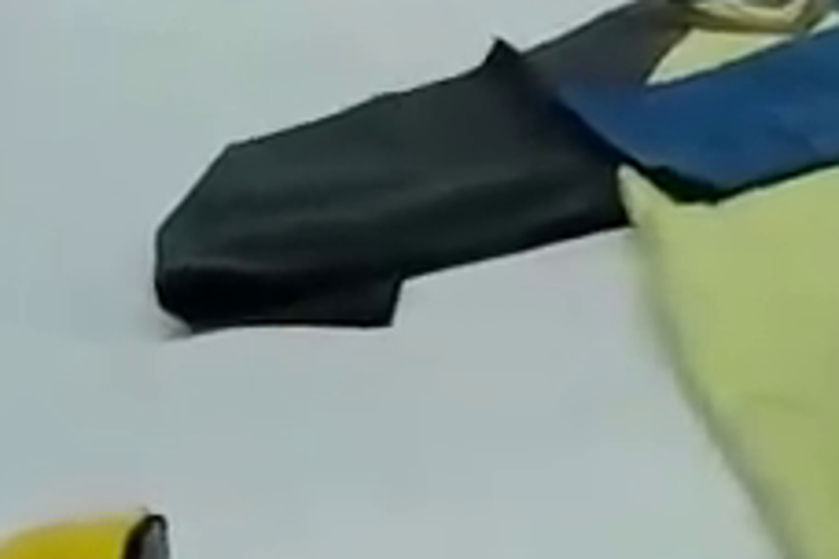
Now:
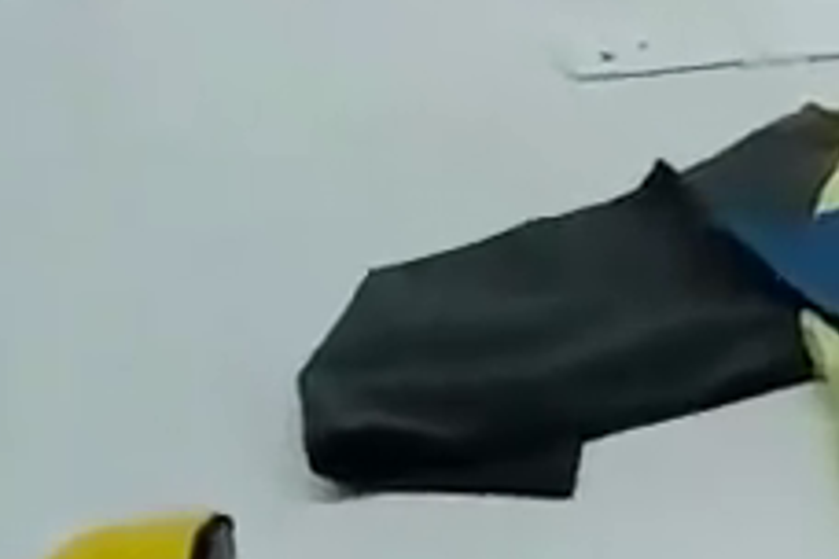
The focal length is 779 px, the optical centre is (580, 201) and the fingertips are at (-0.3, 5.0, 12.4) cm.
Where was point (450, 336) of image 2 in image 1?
[294, 194]
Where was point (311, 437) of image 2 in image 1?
[162, 280]
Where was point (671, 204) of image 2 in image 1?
[509, 79]
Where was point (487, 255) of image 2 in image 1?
[334, 127]
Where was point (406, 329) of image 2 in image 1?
[256, 190]
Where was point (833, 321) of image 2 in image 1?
[647, 173]
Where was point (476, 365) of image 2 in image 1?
[314, 217]
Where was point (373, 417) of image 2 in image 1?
[217, 262]
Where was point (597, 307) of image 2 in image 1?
[430, 166]
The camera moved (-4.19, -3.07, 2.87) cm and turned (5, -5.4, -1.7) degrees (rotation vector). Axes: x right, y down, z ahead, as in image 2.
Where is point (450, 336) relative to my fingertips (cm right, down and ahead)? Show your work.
Same point in image 1: (294, 194)
Lens distortion: small
With the camera's turn undone = (294, 194) rotated by (-5, 5.4, 1.7) degrees = (374, 254)
Shift in y = 254 - 336 = -82 px
Pixels from centre = 254 - 201 = 53 px
Depth = (focal length * move down - pixels from centre * move ahead) / shift = (779 * (-3.07) - 53 * 2.87) / (-82) = (-2391.53 - 152.11) / (-82) = -2543.64 / (-82) = 31.0 cm
Right of the camera ~ -5.3 cm
Down from the camera ~ 5.5 cm
From the fingertips = (right, down, depth) - fingertips = (-5.3, 5.5, 31.0) - (-0.3, 5.0, 12.4) = (-5.0, 0.5, 18.6) cm
If I closed now, would that point be between the fingertips? no
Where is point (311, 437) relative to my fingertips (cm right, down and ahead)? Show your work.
Same point in image 1: (162, 280)
Lens distortion: too large to triangulate
Estimated depth ~ 24.6 cm
Right of the camera ~ -9.2 cm
Down from the camera ~ 8.1 cm
From the fingertips = (right, down, depth) - fingertips = (-9.2, 8.1, 24.6) - (-0.3, 5.0, 12.4) = (-8.9, 3.1, 12.2) cm
If I closed now, would that point be between the fingertips? no
